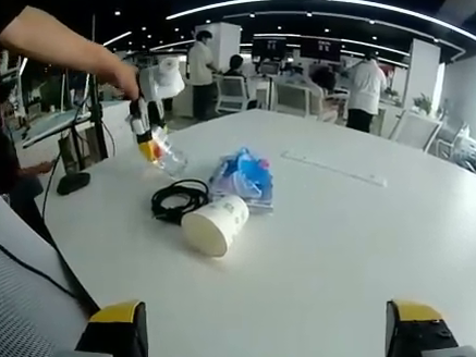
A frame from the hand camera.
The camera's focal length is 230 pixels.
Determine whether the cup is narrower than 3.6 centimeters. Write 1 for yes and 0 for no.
0
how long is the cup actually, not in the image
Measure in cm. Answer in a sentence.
It comes to about 9.6 centimeters.
